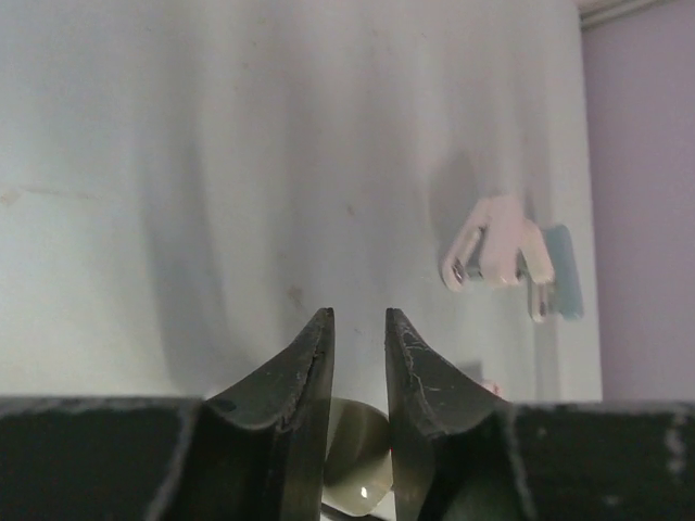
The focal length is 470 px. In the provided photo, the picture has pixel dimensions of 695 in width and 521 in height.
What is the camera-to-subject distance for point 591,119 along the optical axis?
30.53 inches

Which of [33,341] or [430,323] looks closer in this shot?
[33,341]

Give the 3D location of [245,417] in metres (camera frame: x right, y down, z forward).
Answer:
(-0.015, 0.023, 0.069)

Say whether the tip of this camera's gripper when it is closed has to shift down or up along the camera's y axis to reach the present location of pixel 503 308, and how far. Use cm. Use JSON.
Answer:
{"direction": "down", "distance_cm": 3.0}

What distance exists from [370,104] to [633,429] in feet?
1.03

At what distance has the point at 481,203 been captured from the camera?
1.362 feet

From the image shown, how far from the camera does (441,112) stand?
391mm

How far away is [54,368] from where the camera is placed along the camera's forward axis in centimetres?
17.4

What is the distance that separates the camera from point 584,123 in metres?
0.71

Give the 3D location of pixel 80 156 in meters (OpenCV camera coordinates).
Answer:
(-0.104, -0.041, 0.186)

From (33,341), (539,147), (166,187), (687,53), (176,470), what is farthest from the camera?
(687,53)

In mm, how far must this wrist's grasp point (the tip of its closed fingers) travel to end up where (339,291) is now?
138

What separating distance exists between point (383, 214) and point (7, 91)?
0.21 metres

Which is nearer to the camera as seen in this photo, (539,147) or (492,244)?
(492,244)

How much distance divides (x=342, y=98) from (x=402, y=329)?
216 millimetres

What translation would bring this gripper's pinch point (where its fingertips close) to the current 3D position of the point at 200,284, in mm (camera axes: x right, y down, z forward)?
(-72, -7, 70)

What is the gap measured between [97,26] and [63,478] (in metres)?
0.21

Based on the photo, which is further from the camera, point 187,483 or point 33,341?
point 33,341

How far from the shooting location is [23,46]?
0.571 feet

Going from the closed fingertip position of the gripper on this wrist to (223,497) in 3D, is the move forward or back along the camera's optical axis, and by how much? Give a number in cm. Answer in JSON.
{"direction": "back", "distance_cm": 11.1}

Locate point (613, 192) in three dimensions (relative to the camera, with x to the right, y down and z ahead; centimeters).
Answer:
(43.8, -11.2, 74.8)

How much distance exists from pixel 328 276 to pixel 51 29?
0.566 feet

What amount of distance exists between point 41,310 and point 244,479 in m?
0.16

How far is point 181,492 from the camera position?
3.1cm

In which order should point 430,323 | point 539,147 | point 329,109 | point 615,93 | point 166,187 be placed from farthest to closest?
point 615,93 > point 539,147 > point 430,323 > point 329,109 > point 166,187

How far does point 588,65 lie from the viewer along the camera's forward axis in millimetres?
783

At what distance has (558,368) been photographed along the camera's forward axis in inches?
22.00
